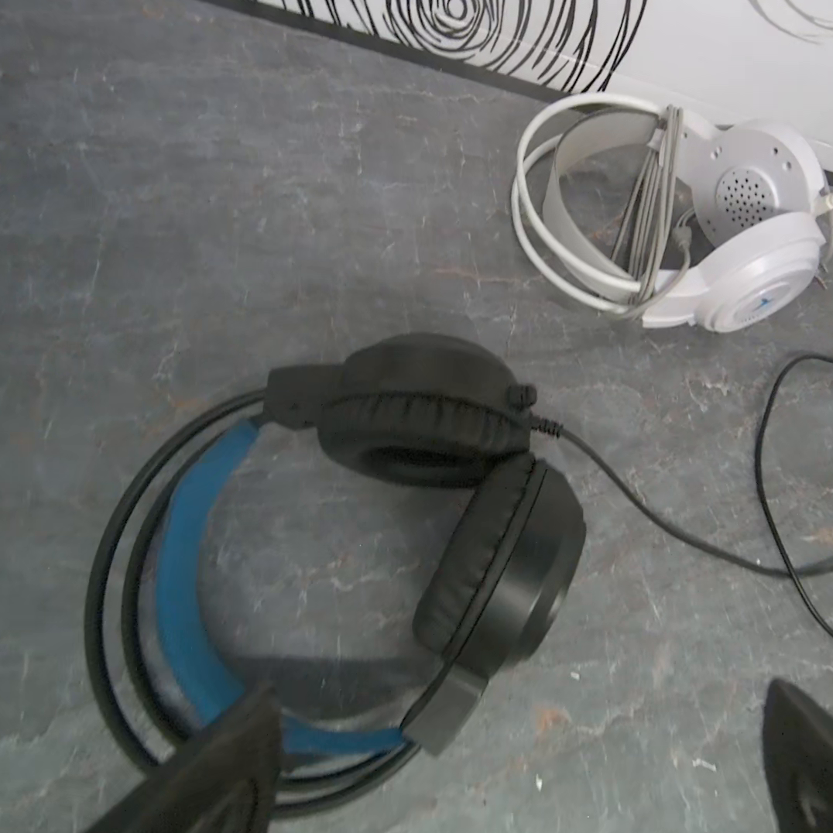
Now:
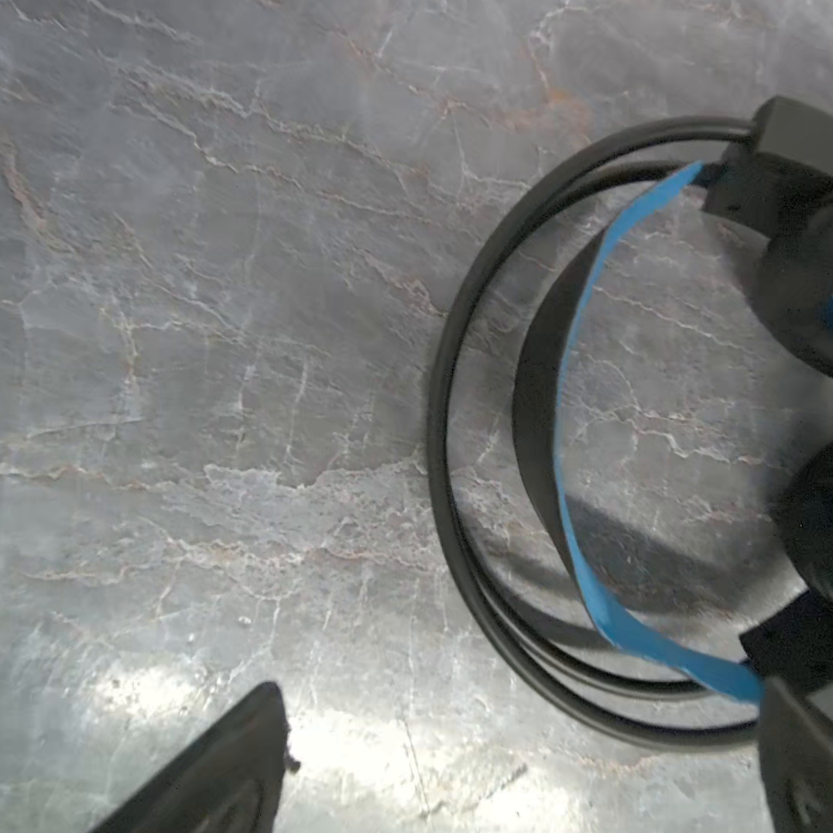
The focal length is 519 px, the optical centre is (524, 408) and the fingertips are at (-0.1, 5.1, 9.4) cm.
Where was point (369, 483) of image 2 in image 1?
[90, 714]
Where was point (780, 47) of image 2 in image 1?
[343, 301]
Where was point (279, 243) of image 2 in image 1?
out of view
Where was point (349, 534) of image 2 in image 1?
[81, 758]
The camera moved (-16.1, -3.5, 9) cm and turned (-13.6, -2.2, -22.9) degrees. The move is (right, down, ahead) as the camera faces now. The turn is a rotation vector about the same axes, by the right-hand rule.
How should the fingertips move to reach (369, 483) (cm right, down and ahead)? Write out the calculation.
Match in image 1: (90, 714)
Lens distortion: small
Without the rotation = (90, 714) rotated by (13.6, 2.2, 22.9) degrees = (95, 398)
Disparity in x = 95 − 369 = -274 px
Pixels from centre = 95 − 524 = -429 px
Depth = (focal length × move right − pixels from centre × move ahead) ÷ disparity = (519 × (-16.1) − (-429) × 9) ÷ (-274) = (-8355.9 − (-3861)) ÷ (-274) = -4494.9 ÷ (-274) = 16.4 cm
Right of the camera ≈ -4.9 cm
Down from the camera ≈ 2.2 cm
Offset = (right, down, depth) − fingertips = (-4.9, 2.2, 16.4) − (-0.1, 5.1, 9.4) = (-4.8, -2.9, 7.0) cm
Between the fingers? no
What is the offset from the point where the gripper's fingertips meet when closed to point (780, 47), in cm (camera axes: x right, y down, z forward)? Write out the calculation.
Match in image 1: (343, 301)
Lens distortion: small
Without the rotation = (343, 301) rotated by (13.6, 2.2, 22.9) degrees = (434, 102)
Disparity in x = 434 − 780 = -346 px
Pixels from centre = 434 − 524 = -90 px
Depth = (focal length × move right − pixels from centre × move ahead) ÷ disparity = (519 × (-16.1) − (-90) × 9) ÷ (-346) = (-8355.9 − (-810)) ÷ (-346) = -7545.9 ÷ (-346) = 21.8 cm
Right of the camera ≈ 10.8 cm
Down from the camera ≈ -14.2 cm
Offset = (right, down, depth) − fingertips = (10.8, -14.2, 21.8) − (-0.1, 5.1, 9.4) = (10.9, -19.3, 12.4) cm
Between the fingers? no
